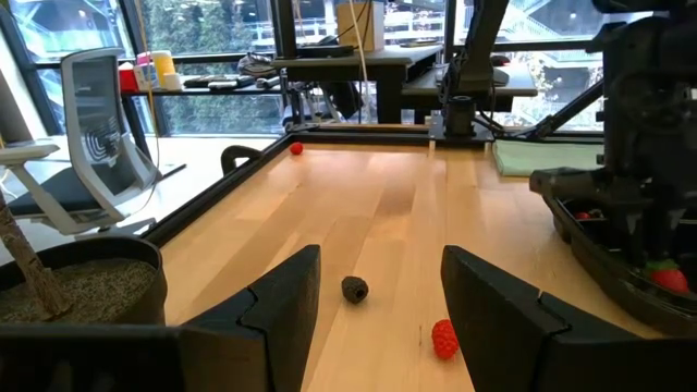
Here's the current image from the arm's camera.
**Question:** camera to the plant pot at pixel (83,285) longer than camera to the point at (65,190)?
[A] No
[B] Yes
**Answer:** A

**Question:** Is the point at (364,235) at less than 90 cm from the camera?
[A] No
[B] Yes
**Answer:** B

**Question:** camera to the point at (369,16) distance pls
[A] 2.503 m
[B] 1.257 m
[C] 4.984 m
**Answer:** B

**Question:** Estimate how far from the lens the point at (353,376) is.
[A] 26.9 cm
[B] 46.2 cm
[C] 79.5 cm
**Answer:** A

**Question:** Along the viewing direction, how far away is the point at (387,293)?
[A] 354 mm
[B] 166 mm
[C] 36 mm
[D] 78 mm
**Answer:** A

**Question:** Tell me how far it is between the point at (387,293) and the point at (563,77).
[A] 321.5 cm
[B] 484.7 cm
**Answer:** A

